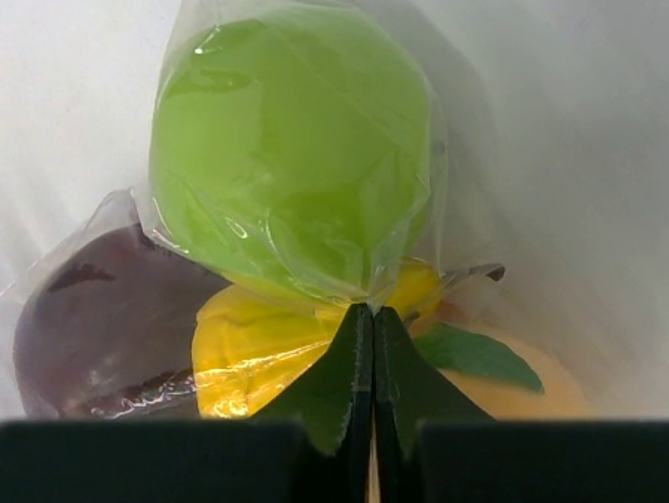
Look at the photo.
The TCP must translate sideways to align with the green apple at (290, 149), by 2 centimeters to the left.
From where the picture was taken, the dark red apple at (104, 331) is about 21 centimeters away.
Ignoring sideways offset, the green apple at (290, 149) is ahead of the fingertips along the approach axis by 3 centimeters.
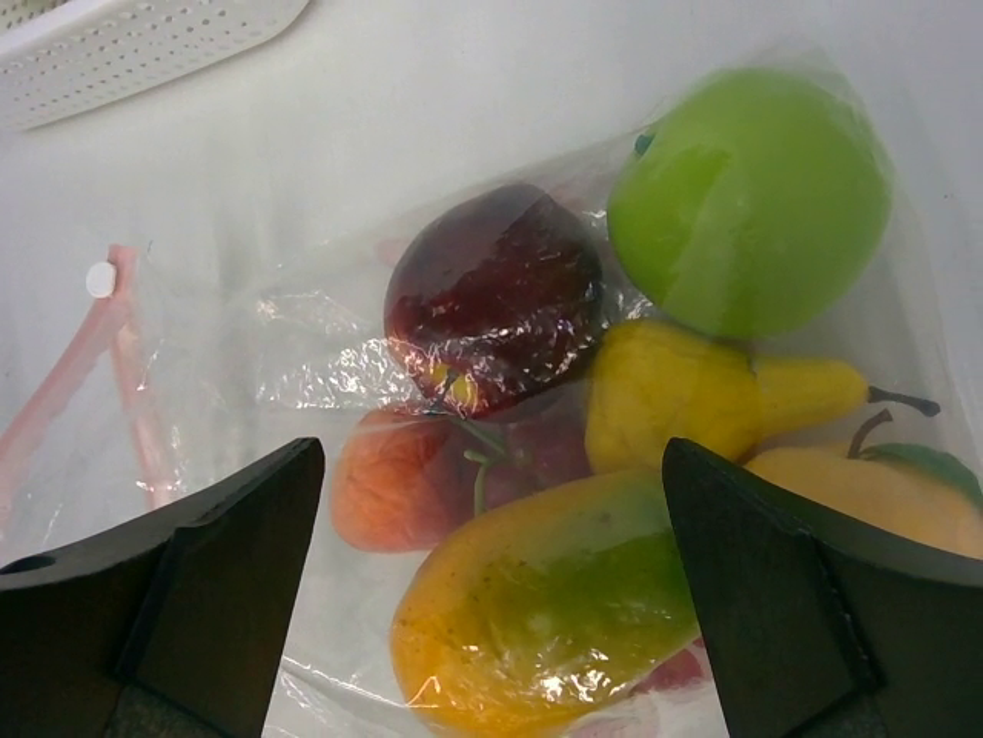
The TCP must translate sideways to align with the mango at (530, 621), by 1 centimeter to the right.
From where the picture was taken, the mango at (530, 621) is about 15 centimeters away.
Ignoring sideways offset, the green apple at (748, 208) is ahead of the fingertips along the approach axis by 5 centimeters.
